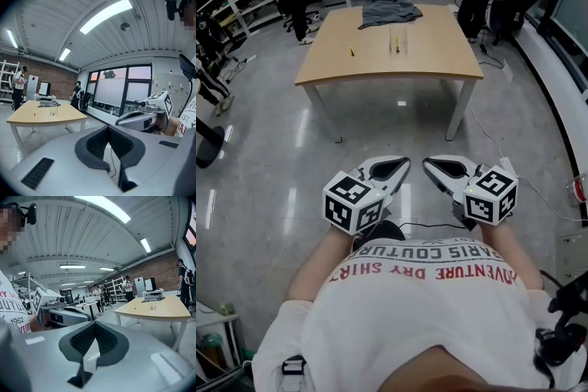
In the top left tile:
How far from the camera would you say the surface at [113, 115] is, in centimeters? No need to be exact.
~231 cm
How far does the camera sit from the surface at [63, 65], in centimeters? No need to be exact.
~346 cm
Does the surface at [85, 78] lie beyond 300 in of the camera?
no
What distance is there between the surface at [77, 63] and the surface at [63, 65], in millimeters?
~974 mm
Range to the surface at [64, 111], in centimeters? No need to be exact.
~93 cm
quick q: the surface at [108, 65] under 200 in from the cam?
yes
